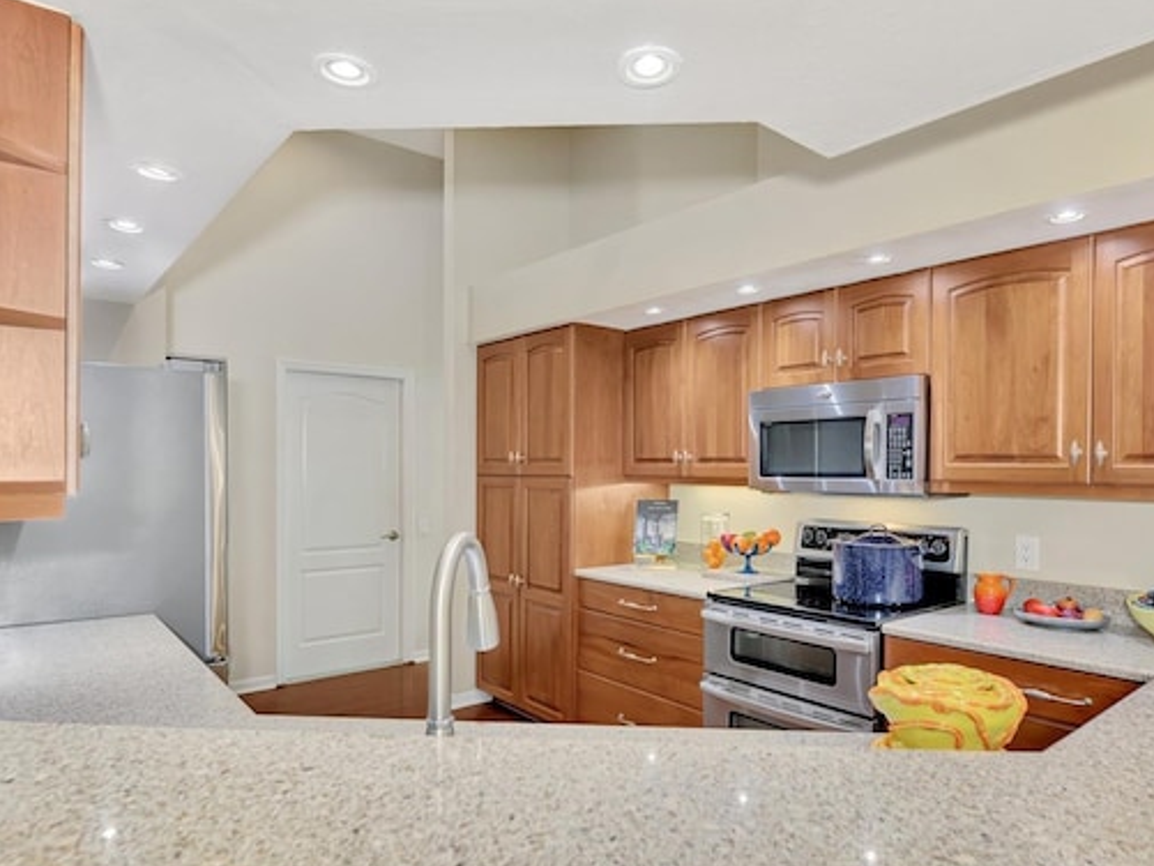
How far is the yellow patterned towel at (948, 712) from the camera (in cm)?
101.0
